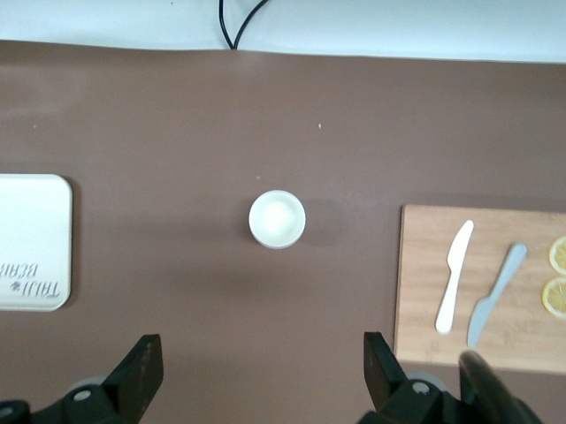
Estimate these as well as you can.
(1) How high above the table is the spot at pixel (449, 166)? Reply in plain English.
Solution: Its height is 0.0 centimeters.
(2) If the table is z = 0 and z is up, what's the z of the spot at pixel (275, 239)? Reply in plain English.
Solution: Its height is 6.5 centimeters.
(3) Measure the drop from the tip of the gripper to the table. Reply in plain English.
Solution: The drop is 37.7 centimeters.
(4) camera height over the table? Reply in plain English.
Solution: It's 54.1 centimeters up.
